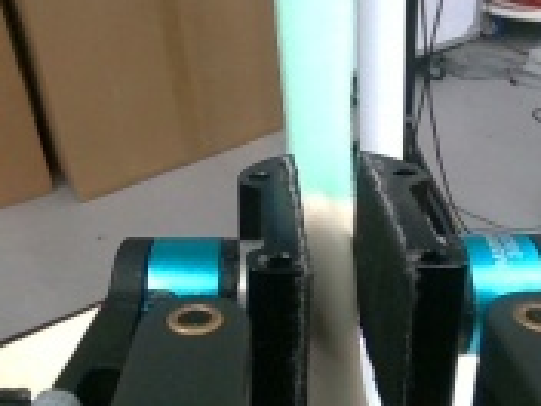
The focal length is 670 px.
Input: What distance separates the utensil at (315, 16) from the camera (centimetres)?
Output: 11.6
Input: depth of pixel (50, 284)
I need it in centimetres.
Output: 170.5
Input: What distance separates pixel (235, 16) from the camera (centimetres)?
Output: 196.9
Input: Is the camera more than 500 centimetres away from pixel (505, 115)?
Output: no
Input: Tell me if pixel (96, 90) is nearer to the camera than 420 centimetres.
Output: yes
